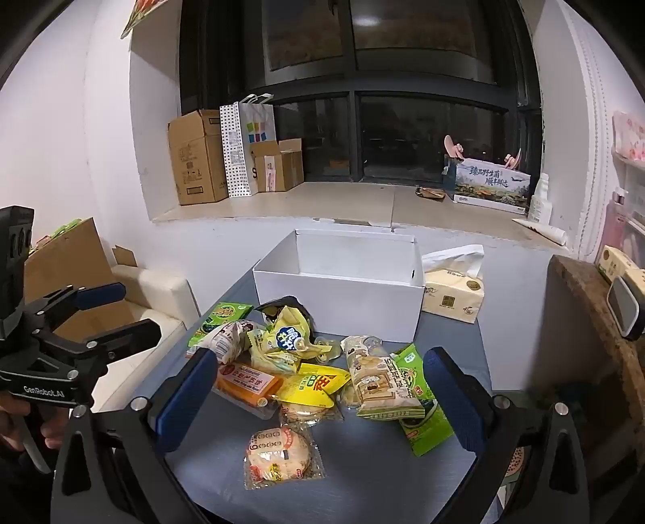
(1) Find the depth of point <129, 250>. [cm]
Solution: 97.9 centimetres
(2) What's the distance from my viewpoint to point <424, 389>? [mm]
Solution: 276 millimetres
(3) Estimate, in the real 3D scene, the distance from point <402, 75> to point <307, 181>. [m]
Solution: 0.667 metres
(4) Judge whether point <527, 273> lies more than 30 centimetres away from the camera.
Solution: yes
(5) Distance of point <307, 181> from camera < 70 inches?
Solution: yes
